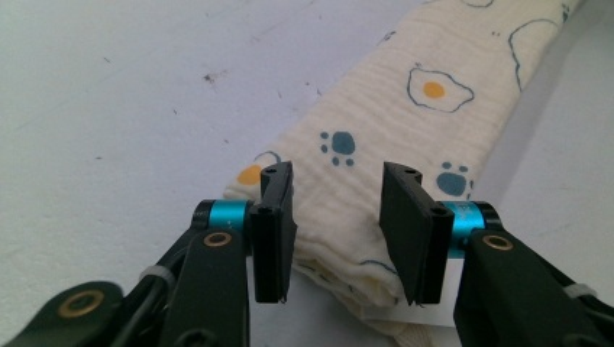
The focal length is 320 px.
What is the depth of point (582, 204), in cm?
13.9
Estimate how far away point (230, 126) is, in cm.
15.0
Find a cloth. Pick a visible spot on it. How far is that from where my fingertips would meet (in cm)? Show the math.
Where the fingertips would meet: at (334, 194), depth ≈ 11.4 cm
Cloth: at (416, 109), depth ≈ 13.9 cm
Forward = object depth − fingertip depth = 13.9 − 11.4 = 2.5 cm
Right of the fingertips ≈ 3.9 cm
Down from the fingertips ≈ -3.6 cm
Straight-line distance = √(forward² + right² + down²) = √(2.5² + 3.9² + (-3.6)²) = 5.9 cm
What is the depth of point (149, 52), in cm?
17.5
